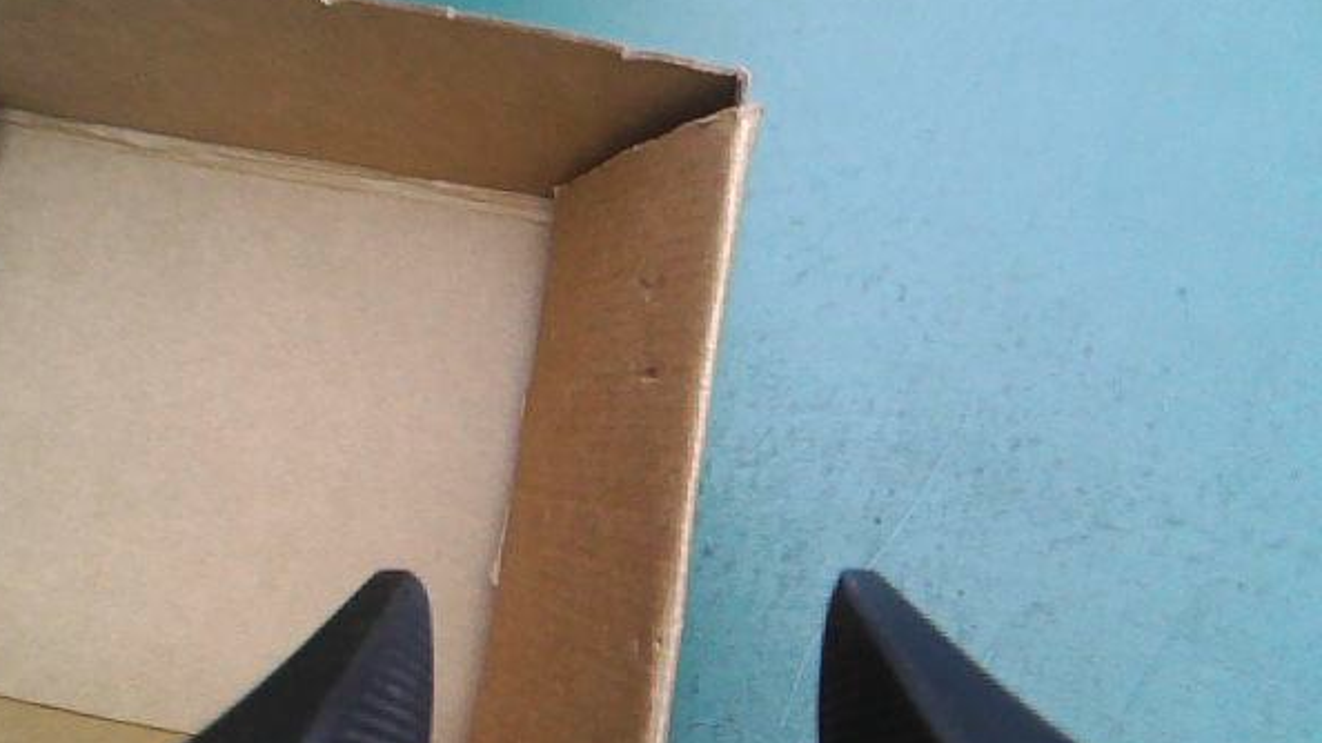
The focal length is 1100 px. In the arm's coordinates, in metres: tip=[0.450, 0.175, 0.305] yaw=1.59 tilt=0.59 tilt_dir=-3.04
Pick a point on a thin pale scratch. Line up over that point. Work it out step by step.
Thin pale scratch: at (904, 519)
Going straight down, the gripper lands at: (637, 631)
Offset right in the picture ≈ 0.078 m
Offset up in the picture ≈ 0.032 m
Picture right, in the arm's axes = (cos(yaw), sin(yaw)) = (cos(1.59), sin(1.59)) = (-0.019, 1.000)
Picture up, in the arm's axes = (-sin(yaw), cos(yaw)) = (-1.000, -0.019)
Move = offset right · picture right + offset up · picture up = 0.078 · (-0.019, 1.000) + 0.032 · (-1.000, -0.019) = (-0.033, 0.077) m
Target = tip + move = (0.450, 0.175) + (-0.033, 0.077) = (0.417, 0.252) m
Distance to move = √((-0.033)² + 0.077²) = 0.084 m
Already lined up (within 0.02 m)? 0.084 ≥ 0.02, so no
